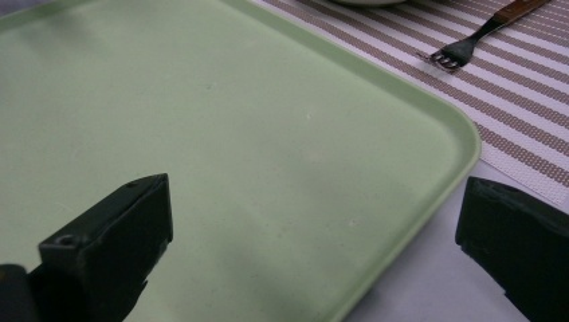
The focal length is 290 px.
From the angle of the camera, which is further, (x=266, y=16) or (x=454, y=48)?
(x=266, y=16)

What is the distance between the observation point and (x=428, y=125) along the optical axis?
7.16 inches

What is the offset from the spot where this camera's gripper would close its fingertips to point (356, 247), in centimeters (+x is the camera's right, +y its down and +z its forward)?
(2.6, 3.5, 2.7)

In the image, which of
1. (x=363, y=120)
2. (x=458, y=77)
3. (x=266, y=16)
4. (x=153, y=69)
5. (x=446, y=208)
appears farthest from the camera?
(x=266, y=16)

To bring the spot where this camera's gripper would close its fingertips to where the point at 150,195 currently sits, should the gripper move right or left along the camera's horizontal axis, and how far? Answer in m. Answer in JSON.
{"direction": "left", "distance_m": 0.044}

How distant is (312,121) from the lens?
0.189 metres

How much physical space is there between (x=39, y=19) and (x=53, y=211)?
9.22 inches

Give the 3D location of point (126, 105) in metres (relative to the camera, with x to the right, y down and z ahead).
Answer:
(-0.113, -0.040, 0.210)

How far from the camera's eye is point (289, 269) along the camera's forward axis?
13.5cm

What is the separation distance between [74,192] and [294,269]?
13.4cm

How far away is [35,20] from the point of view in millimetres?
282

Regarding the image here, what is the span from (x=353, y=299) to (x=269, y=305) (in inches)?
1.42

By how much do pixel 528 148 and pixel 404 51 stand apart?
112 millimetres

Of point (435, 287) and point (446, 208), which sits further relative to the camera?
point (446, 208)

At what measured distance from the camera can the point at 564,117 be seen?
7.24 inches

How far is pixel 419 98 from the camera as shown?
187 mm

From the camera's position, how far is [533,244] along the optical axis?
6.5cm

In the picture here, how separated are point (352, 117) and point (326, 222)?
76mm

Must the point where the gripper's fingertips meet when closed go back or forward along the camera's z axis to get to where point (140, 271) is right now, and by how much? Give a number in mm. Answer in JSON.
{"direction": "back", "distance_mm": 42}

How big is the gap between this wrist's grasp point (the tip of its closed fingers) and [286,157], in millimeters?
62

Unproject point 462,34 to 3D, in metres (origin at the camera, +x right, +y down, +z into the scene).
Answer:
(0.151, -0.107, 0.245)

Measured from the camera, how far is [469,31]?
24.7cm

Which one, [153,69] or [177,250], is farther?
[153,69]

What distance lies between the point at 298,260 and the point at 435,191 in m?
0.082

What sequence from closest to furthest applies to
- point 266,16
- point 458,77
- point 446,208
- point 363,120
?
point 446,208 → point 363,120 → point 458,77 → point 266,16

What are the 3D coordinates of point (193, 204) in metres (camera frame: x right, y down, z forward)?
(-0.049, 0.024, 0.158)

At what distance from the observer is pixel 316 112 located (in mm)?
194
